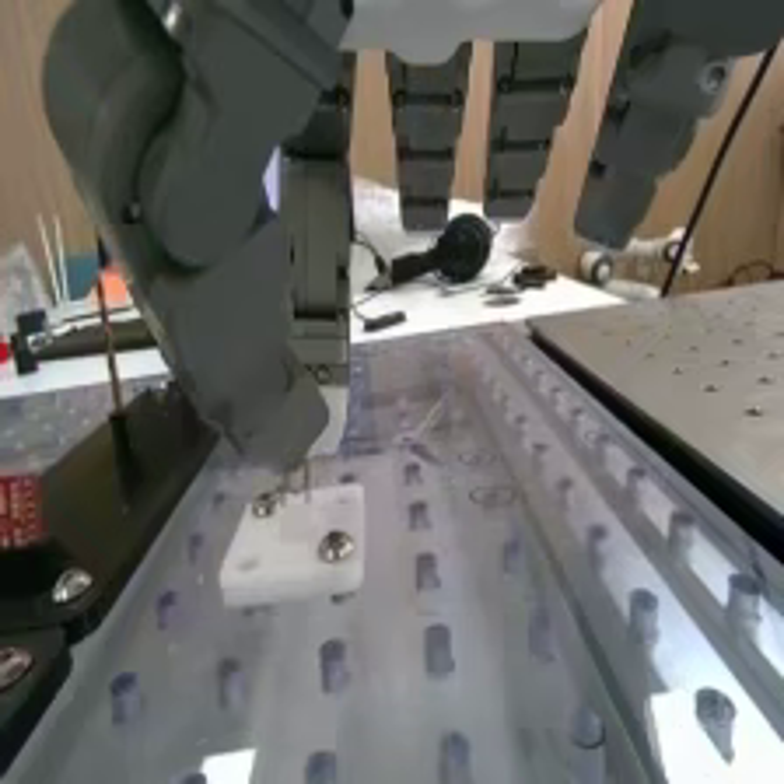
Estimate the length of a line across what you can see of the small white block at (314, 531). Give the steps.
Actual size ≈ 3.9 cm
Edges: (231, 539), (360, 528)
Size in the image = √((360 − 231)² + (539 − 528)²) = 129 px
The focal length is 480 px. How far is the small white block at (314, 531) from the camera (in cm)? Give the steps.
Depth = focal length × actual size ÷ size in the image = 480 × 3.9 ÷ 129 = 14.5 cm
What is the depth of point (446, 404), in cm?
23.7
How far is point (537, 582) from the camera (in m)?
0.126
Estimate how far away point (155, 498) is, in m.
0.175
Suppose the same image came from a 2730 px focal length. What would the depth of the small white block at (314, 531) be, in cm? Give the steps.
Depth = focal length × actual size ÷ size in the image = 2730 × 3.9 ÷ 129 = 82.5 cm
